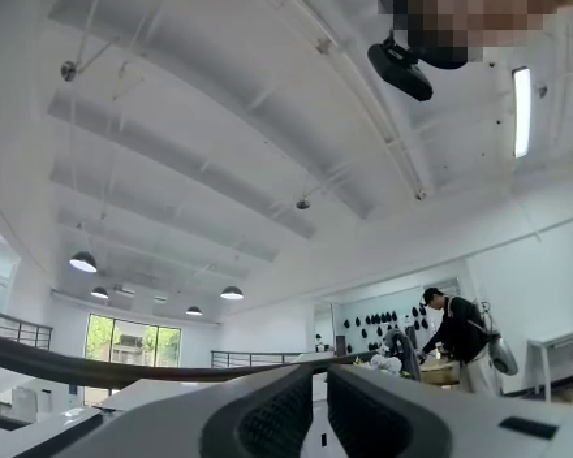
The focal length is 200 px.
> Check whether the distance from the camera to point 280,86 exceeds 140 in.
No
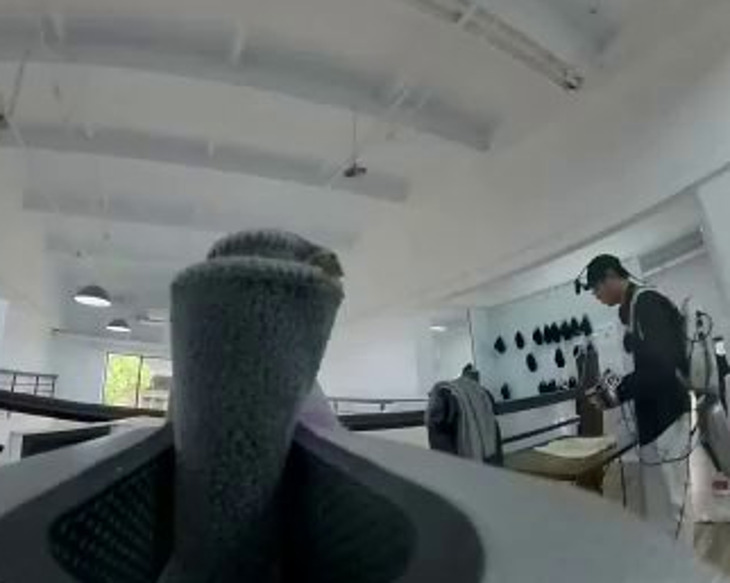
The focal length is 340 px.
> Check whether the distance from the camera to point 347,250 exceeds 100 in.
Yes
